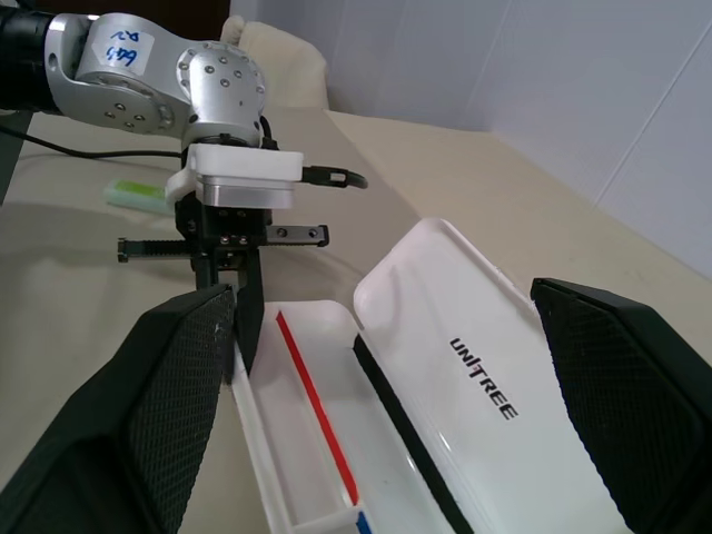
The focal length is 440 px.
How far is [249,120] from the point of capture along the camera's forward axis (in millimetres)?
263

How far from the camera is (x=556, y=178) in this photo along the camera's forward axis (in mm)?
755

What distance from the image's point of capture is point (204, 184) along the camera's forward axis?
200mm

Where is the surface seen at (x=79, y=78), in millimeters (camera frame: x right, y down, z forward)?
(-151, -105, 241)

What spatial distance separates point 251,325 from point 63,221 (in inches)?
7.64

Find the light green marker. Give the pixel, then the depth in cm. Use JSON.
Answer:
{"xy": [140, 194], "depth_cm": 37.1}

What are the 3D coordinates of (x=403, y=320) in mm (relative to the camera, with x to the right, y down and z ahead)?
(36, 37, 299)

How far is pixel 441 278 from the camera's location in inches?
11.51

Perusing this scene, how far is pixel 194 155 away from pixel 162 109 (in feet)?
0.256

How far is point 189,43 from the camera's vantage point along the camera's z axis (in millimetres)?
260

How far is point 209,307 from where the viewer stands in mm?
86

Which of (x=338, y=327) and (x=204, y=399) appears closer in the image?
(x=204, y=399)

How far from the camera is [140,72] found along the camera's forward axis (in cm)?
24.1

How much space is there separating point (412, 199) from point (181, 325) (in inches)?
19.58

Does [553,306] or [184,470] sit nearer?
[184,470]

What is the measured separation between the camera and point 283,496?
0.697ft

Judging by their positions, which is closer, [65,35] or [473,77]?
[65,35]
